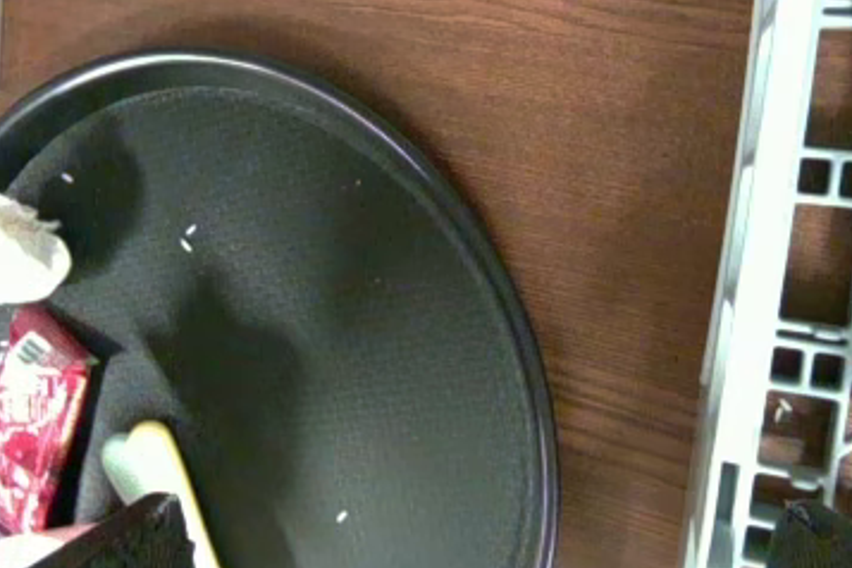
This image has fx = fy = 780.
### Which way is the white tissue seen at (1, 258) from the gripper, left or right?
left

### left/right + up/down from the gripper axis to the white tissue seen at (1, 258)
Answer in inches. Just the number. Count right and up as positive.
-8.9, -3.2

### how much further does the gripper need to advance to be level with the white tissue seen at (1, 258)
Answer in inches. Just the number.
10.0

